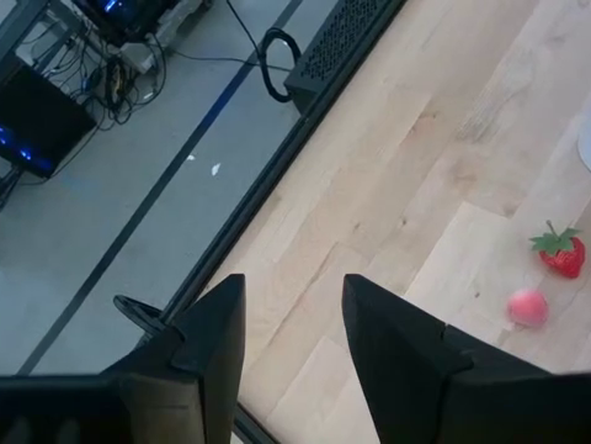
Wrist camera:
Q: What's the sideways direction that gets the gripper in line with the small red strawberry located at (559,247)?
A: right
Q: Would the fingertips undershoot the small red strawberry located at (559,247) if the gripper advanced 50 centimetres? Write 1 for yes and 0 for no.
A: 0
